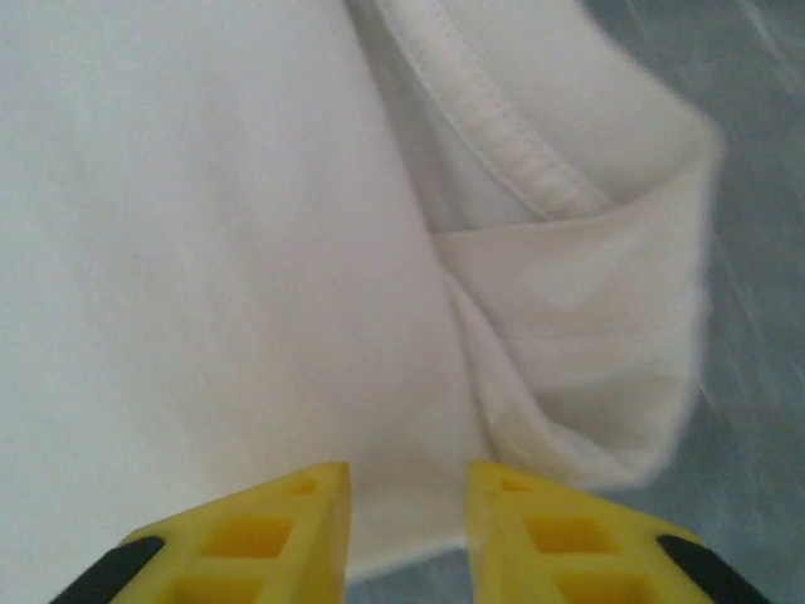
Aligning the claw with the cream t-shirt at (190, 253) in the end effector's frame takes 5.2 centimetres to the left and 3.1 centimetres up.
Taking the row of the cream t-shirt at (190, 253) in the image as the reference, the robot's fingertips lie below it.
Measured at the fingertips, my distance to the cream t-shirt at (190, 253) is 7.3 centimetres.
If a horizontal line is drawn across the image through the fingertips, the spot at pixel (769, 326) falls above it.
